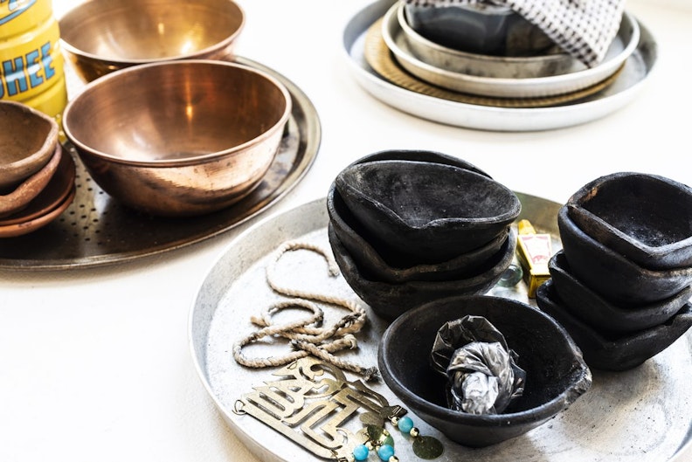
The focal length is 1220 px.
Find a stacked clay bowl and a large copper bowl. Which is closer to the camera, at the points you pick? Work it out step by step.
Stacked clay bowl: pixel (419, 228), depth ≈ 70.7 cm
Large copper bowl: pixel (178, 134), depth ≈ 100.3 cm
Compare the depths: 70.7 < 100.3
Closer: stacked clay bowl
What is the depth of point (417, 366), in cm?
70.0
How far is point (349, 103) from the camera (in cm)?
108.1
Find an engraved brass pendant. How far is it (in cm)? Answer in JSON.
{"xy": [319, 409], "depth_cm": 72.1}
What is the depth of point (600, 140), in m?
1.01
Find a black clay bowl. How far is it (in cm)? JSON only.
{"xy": [520, 334], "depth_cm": 70.8}
